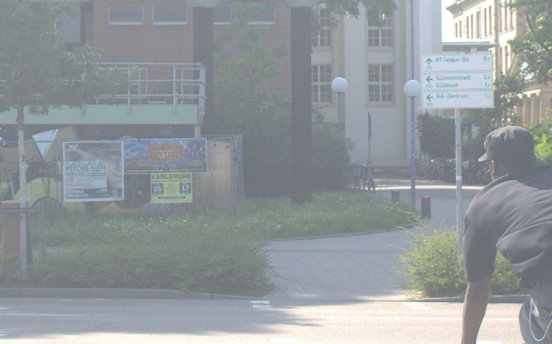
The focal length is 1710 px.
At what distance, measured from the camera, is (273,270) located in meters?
24.3

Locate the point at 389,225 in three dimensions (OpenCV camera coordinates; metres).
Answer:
(2.35, 1.11, 35.35)

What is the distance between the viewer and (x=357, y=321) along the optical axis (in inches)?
770

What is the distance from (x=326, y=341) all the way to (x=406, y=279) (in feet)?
28.7

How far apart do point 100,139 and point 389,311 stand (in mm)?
14238

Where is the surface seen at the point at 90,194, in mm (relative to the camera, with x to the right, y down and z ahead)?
(-3738, 452, 34323)

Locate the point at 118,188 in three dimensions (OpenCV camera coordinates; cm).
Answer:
(-317, 32, 3437)

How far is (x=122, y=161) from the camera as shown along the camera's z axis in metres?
34.4

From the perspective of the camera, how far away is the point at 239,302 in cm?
2258

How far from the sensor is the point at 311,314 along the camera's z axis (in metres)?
20.7

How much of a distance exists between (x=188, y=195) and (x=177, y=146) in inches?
39.9

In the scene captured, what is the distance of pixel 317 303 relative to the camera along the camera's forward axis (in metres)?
22.5

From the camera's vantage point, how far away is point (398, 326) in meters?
18.6

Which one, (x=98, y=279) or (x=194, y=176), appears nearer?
(x=98, y=279)

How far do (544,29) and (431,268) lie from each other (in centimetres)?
4045

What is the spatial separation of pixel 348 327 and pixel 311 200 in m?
23.1

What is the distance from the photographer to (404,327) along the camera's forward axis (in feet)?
61.2

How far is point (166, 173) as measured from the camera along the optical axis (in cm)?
3449

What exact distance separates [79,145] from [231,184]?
11.7ft
